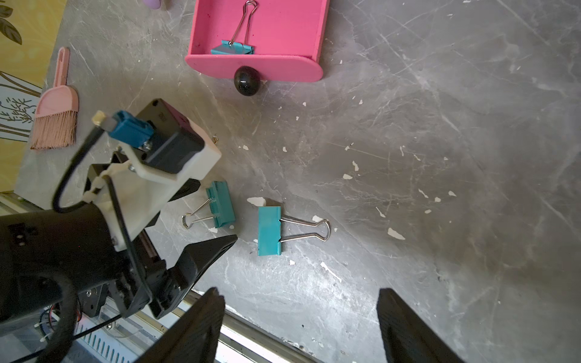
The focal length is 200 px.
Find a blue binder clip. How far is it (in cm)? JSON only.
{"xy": [271, 218], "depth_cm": 23.1}
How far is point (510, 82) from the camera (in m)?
0.186
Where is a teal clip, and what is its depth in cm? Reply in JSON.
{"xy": [218, 193], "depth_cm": 25.6}
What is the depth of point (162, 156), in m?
0.125
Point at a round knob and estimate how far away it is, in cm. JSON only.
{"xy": [247, 77], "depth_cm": 23.5}
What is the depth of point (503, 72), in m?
0.189
